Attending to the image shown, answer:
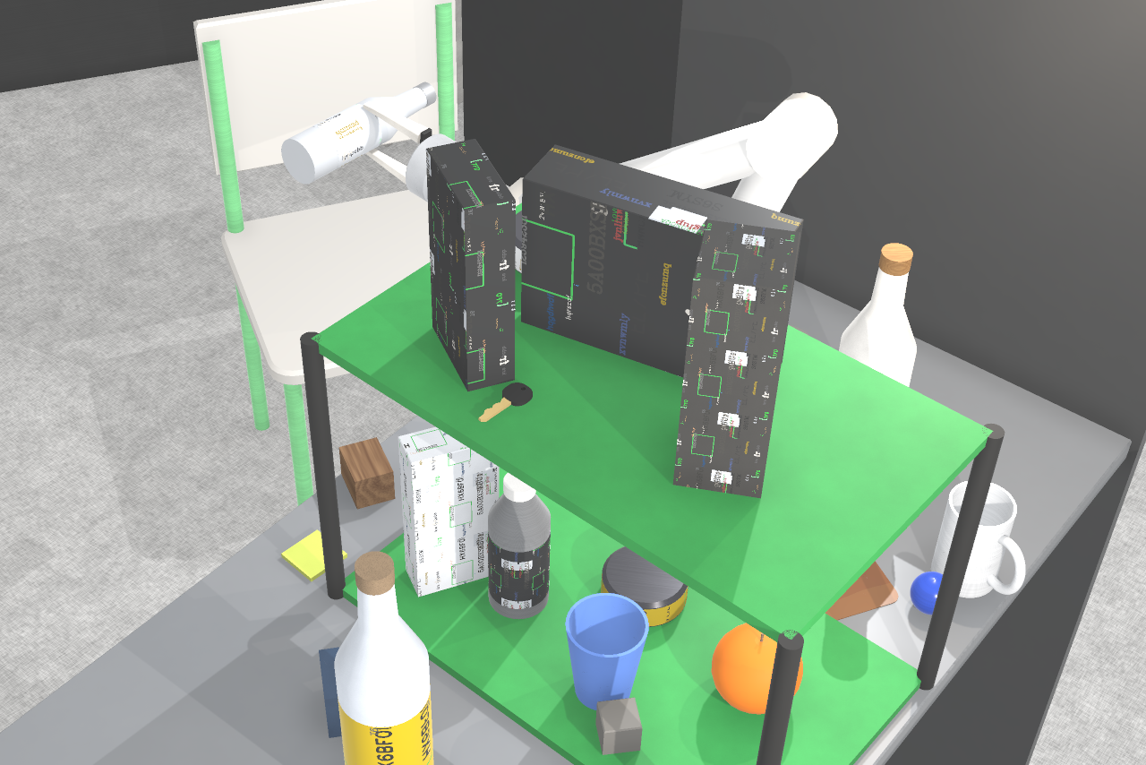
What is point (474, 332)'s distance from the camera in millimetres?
1305

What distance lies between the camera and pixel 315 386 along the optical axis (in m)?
1.415

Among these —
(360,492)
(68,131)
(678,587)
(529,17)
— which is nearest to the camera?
(678,587)

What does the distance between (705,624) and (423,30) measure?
4.597ft

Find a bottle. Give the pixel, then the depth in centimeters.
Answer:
[348,134], 201.0 centimeters

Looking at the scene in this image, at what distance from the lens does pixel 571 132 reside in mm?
2792

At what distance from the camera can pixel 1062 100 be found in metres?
1.644

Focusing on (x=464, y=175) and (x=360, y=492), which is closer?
(x=464, y=175)

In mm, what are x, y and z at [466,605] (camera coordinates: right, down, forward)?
(-104, 218, 1586)

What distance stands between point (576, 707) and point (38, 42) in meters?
2.921

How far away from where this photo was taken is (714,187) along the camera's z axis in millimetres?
2014

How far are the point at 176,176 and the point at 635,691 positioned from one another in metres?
2.486

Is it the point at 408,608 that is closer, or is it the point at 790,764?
the point at 790,764

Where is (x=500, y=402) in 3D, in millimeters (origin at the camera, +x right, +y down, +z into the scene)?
(-60, 17, 1331)

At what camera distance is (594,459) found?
4.228 feet

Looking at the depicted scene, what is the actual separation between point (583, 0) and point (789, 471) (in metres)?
1.505

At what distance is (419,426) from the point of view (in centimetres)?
179.1

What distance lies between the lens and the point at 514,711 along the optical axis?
1.492 metres
